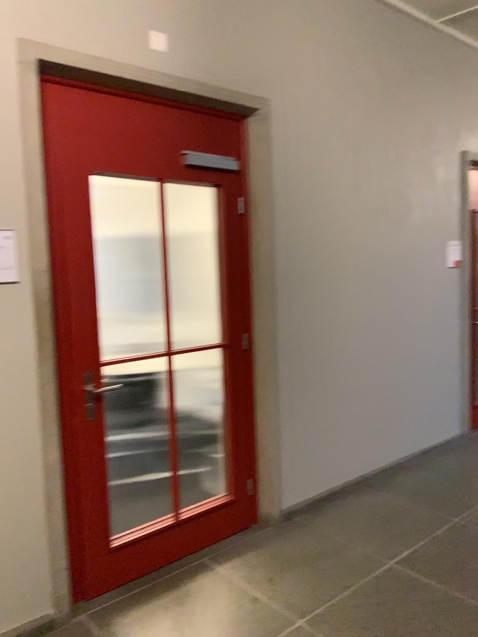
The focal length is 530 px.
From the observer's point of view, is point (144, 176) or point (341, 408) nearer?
point (144, 176)

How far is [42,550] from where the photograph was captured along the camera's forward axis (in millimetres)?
2270

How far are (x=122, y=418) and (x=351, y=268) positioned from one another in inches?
78.5

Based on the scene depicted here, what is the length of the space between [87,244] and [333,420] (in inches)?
80.0

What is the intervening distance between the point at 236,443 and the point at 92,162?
67.3 inches

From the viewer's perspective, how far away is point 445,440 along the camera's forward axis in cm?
454

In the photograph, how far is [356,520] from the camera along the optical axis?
10.4 ft

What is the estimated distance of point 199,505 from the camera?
9.48 feet

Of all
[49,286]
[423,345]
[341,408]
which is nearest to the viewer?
[49,286]

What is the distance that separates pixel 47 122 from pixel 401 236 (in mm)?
2692

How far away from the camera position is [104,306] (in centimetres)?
244

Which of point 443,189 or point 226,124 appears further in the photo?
point 443,189

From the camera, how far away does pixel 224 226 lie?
295cm

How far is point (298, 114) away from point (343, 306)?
4.13 ft

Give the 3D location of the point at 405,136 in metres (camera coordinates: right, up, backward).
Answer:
(1.26, 1.31, -3.98)

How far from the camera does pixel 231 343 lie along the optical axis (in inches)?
118

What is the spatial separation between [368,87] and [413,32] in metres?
0.79

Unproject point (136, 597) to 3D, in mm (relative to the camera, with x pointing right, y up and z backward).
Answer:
(-476, -1347, -2494)

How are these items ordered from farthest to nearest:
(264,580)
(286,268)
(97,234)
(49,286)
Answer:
(286,268), (264,580), (97,234), (49,286)

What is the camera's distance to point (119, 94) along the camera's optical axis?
8.15 ft

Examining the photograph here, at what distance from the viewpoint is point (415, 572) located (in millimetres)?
2621

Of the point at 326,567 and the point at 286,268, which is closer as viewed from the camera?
the point at 326,567

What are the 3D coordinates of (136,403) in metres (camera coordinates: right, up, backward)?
(-0.76, -0.69, -3.97)
